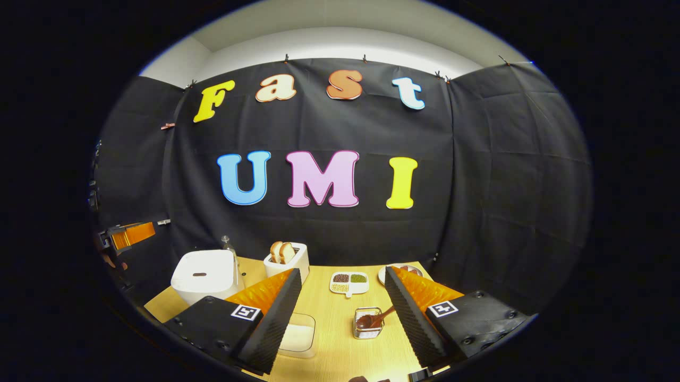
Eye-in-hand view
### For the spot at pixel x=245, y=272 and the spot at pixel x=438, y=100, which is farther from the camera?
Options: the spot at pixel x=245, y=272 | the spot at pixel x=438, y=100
the spot at pixel x=438, y=100

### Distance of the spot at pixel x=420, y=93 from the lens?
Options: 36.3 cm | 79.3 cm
79.3 cm

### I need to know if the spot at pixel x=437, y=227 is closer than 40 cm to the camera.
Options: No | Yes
No

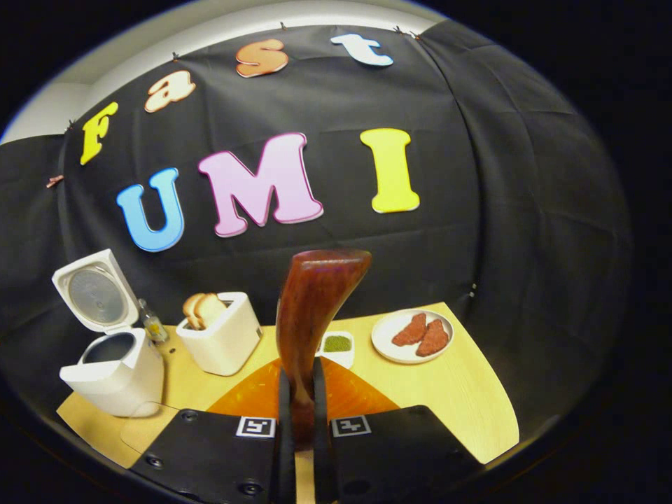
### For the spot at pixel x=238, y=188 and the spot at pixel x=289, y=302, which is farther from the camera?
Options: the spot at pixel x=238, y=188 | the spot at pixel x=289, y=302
the spot at pixel x=238, y=188

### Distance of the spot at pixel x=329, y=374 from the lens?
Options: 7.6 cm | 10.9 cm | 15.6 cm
10.9 cm

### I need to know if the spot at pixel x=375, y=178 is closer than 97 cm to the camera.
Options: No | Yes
Yes

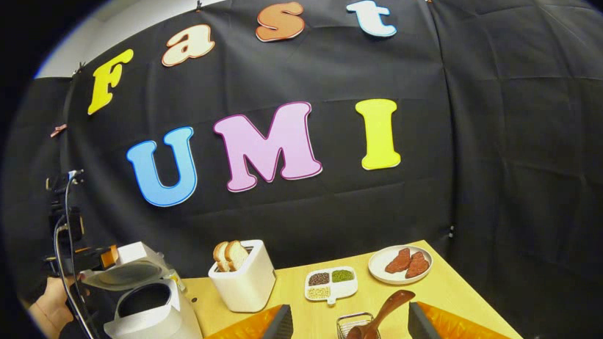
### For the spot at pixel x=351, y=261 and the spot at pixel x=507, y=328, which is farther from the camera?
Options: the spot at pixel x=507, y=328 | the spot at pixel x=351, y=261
the spot at pixel x=351, y=261

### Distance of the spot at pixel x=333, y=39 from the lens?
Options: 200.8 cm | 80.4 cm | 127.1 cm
80.4 cm

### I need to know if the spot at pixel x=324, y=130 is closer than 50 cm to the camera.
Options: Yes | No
No

